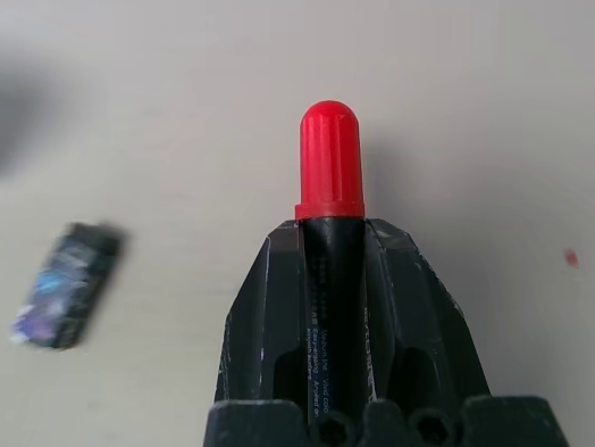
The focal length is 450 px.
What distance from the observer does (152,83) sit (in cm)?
18.9

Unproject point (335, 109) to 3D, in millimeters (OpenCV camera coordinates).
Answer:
(11, -32, 124)

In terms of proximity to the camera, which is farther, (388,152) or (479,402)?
(388,152)

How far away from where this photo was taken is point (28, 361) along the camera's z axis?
6.68 inches

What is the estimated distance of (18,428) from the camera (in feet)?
0.54

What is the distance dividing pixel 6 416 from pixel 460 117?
207mm

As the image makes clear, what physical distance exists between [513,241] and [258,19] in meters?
0.14

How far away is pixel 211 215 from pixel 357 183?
75 millimetres

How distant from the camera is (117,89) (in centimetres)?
18.9

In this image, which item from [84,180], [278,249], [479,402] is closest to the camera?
[479,402]

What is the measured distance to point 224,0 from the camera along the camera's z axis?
194 mm

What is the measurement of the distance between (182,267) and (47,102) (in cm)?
9.6

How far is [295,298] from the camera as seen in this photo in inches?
3.42

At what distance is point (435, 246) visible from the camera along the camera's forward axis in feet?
0.55

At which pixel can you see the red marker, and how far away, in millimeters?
(329, 188), 116 millimeters

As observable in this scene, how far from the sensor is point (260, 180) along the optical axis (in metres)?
0.18

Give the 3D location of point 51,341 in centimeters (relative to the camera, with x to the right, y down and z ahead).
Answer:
(-8.6, 4.1, 15.7)

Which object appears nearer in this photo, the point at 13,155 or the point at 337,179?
the point at 337,179
